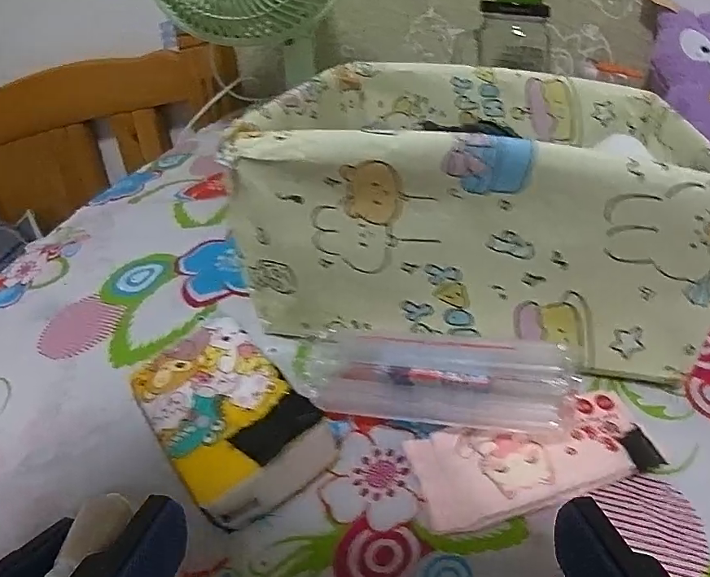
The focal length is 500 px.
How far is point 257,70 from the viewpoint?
0.659 m

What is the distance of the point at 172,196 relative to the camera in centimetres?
40.4

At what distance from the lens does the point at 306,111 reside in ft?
0.794

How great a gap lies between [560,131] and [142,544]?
11.30 inches

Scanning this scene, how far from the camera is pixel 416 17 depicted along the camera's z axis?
0.574m

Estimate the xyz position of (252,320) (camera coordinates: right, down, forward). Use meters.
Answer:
(-0.051, 0.015, 0.246)

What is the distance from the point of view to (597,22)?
507 mm

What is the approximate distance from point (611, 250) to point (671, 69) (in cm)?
44.4

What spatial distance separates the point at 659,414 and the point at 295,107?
212mm

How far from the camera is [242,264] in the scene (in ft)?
0.686

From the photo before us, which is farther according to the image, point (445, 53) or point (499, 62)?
point (445, 53)

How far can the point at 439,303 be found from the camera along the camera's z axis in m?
0.191

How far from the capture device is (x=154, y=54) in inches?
25.43

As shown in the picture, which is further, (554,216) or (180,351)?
(180,351)

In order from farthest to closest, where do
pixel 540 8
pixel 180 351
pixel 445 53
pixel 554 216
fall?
pixel 445 53 → pixel 540 8 → pixel 180 351 → pixel 554 216

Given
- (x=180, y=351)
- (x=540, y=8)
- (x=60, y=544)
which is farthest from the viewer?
(x=540, y=8)

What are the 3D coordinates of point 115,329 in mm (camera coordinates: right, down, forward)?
(-131, 19, 253)

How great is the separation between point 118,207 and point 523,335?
1.168 feet

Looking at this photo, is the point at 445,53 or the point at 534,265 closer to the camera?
the point at 534,265

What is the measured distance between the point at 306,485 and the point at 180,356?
7.0 centimetres

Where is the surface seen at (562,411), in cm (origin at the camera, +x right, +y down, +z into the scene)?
(7.0, 4.0, 15.5)

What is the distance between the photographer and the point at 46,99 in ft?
2.393

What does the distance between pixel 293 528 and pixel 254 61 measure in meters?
0.658
